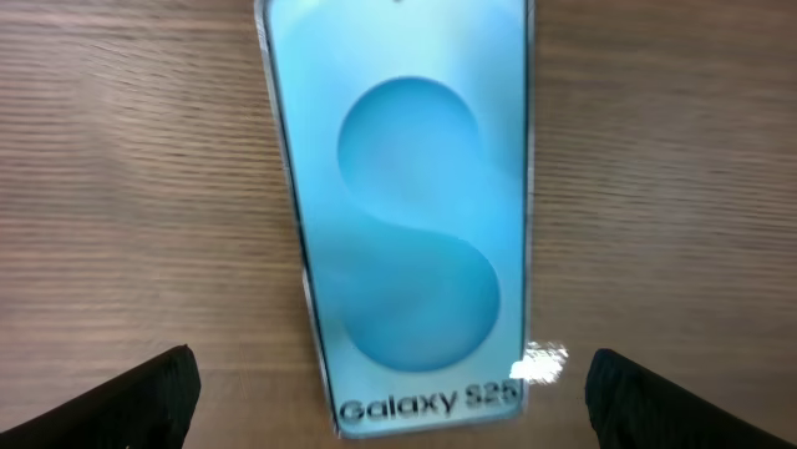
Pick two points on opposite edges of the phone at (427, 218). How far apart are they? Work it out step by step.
True size ≈ 7.0 cm
Edge pixels: (297, 218), (526, 218)
Apparent size = 526 - 297 = 229 px
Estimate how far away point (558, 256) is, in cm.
13.8
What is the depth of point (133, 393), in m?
0.07
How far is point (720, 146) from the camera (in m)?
0.13
